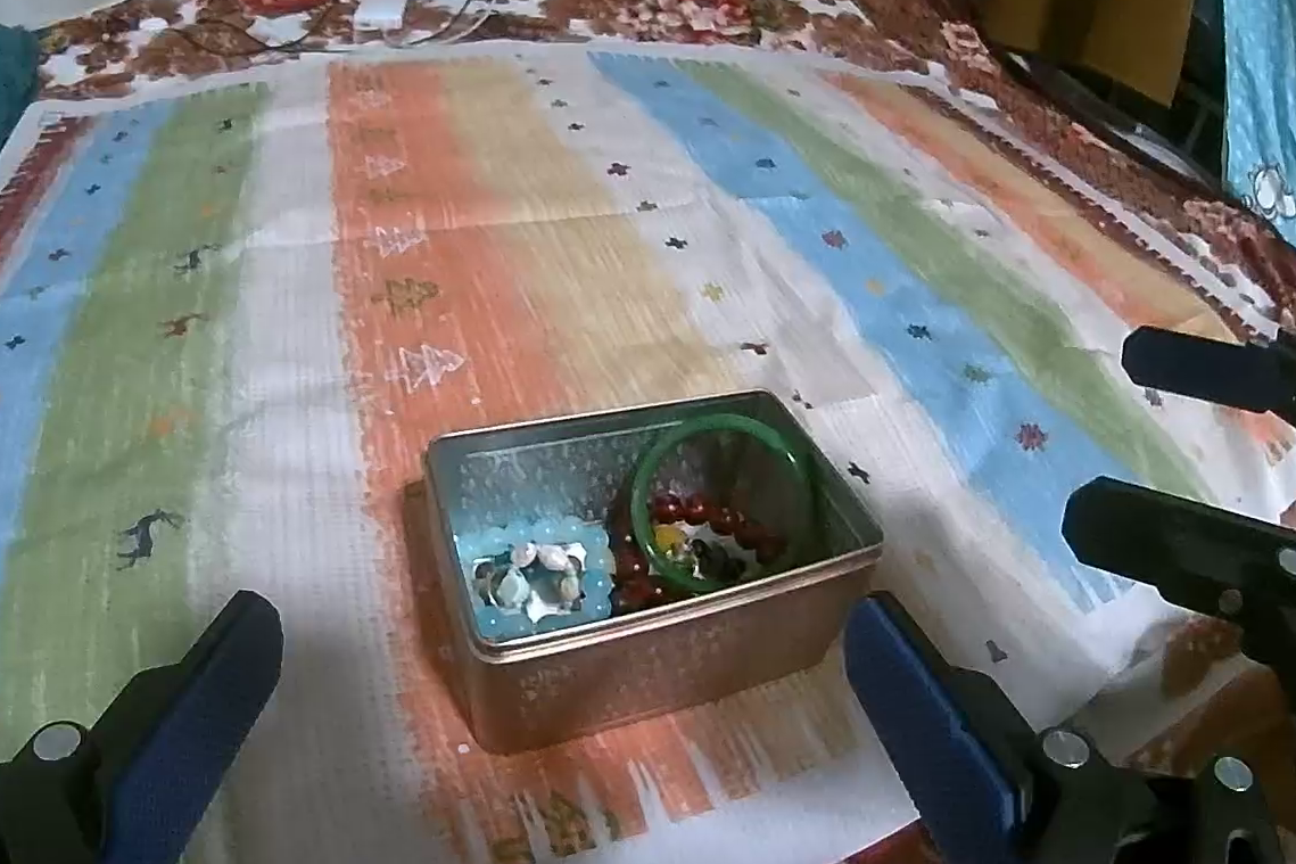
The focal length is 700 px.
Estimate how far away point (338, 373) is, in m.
0.364
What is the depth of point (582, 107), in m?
0.678
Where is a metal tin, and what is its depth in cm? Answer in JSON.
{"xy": [559, 685], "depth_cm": 19.9}
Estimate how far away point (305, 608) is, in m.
0.258
